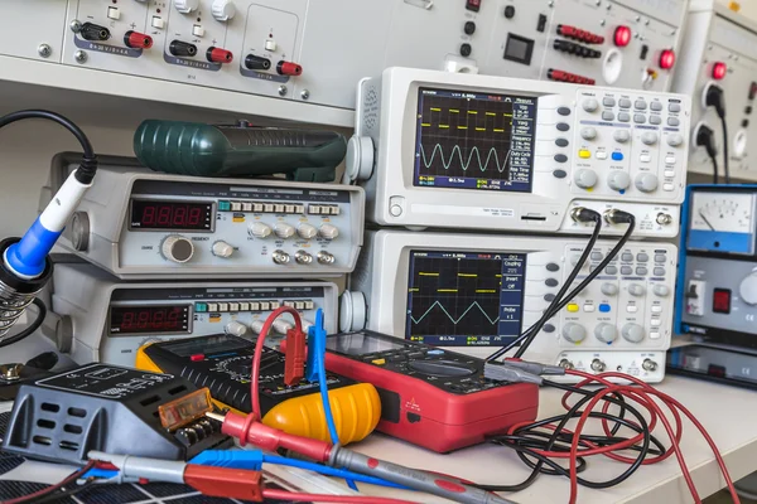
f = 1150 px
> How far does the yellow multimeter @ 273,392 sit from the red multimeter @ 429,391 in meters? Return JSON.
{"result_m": 0.109}
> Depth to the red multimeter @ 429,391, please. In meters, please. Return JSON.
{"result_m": 0.786}
